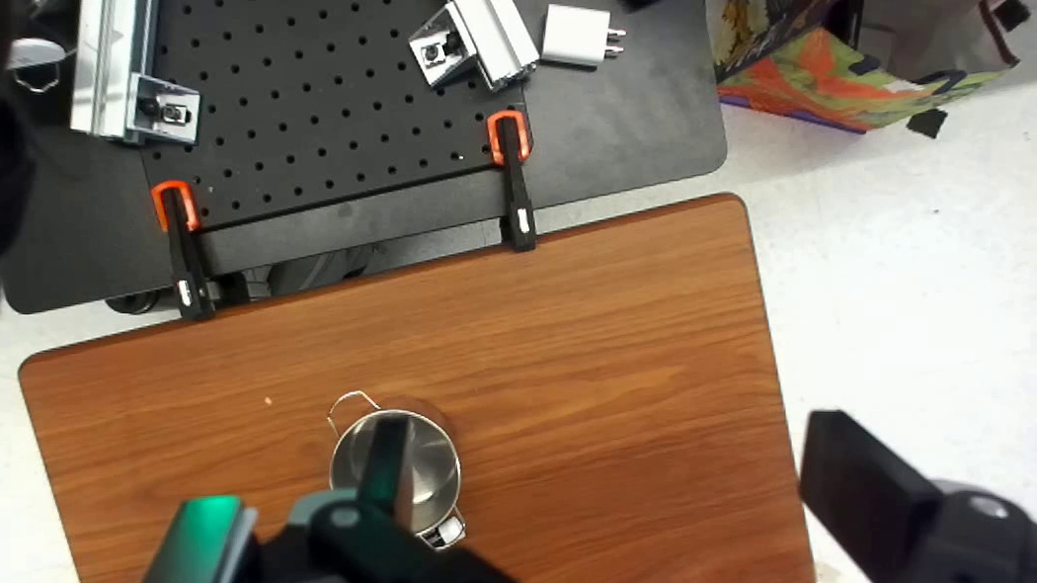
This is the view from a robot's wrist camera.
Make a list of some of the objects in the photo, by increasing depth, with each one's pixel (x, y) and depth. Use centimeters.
- metal bracket: [116, 96]; 53.8 cm
- metal bracket: [491, 36]; 54.8 cm
- black orange clamp: [509, 135]; 55.9 cm
- white power adapter: [580, 37]; 56.2 cm
- black orange clamp: [174, 204]; 56.2 cm
- black perforated board: [305, 104]; 56.7 cm
- black perforated board: [652, 115]; 58.2 cm

